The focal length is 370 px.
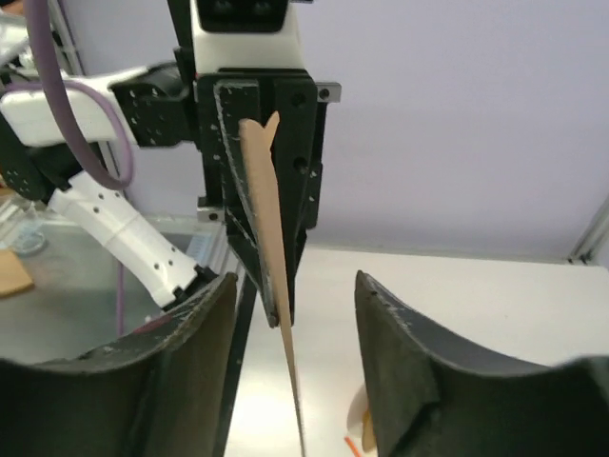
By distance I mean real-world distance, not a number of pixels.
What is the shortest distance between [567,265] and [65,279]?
1.008 meters

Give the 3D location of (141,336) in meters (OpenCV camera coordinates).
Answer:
(-0.037, 0.024, 0.085)

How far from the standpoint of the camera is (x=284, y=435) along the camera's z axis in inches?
20.07

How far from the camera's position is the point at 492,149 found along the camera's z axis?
0.692 metres

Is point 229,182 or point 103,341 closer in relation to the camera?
point 229,182

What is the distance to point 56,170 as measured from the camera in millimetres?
434

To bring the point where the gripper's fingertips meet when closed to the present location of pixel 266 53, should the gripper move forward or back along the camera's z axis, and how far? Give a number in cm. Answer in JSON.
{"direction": "forward", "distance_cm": 4.9}

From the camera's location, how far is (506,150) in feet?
2.267

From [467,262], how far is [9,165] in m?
0.772

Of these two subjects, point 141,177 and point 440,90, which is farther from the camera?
point 141,177

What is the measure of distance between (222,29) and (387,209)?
2.144ft

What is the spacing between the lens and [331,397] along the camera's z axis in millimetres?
551

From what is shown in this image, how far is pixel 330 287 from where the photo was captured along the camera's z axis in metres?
0.710

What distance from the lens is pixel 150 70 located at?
0.319 meters

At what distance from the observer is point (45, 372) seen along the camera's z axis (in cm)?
4.0

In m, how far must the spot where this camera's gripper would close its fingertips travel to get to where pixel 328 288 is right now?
0.568

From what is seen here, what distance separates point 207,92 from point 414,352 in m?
0.165

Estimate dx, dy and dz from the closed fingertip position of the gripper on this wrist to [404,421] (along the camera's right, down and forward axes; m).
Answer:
(0.026, 0.022, -0.067)

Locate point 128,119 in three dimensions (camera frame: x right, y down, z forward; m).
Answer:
(-0.145, -0.093, 0.307)

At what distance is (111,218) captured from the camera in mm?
475

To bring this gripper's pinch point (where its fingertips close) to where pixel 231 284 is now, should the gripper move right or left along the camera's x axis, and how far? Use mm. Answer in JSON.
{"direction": "left", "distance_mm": 24}

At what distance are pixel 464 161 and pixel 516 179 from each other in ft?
0.382

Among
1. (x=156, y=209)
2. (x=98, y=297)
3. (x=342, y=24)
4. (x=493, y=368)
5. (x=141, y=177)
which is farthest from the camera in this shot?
(x=156, y=209)

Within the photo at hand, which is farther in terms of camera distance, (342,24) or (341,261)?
(341,261)

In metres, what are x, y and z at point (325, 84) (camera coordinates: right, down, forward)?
(0.012, -0.082, 0.208)

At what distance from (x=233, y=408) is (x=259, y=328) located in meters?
0.139

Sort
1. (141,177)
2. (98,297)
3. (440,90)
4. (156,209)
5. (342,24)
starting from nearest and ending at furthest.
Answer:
(342,24) < (440,90) < (98,297) < (141,177) < (156,209)
